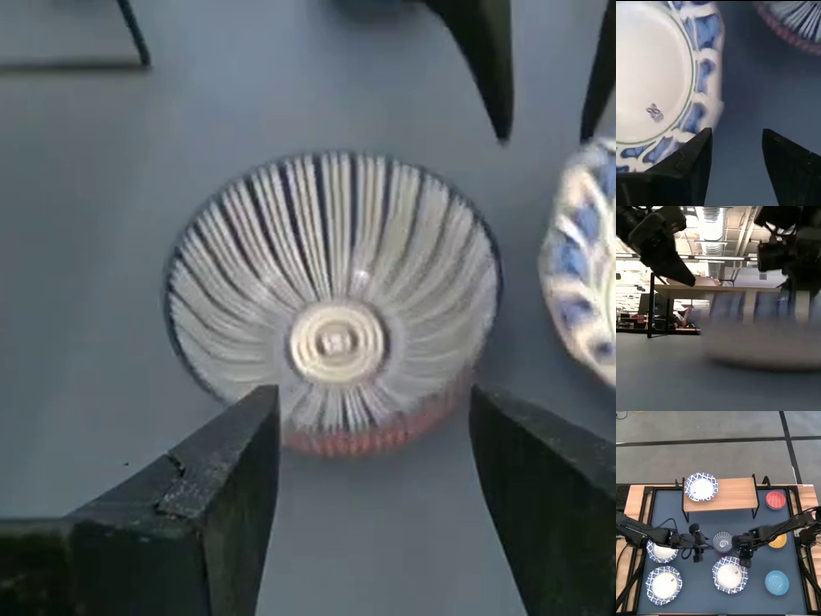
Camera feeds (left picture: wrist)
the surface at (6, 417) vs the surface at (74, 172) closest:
surface at (6, 417)
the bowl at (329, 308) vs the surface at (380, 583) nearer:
surface at (380, 583)
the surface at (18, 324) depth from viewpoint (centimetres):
28.5
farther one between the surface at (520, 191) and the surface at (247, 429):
surface at (520, 191)
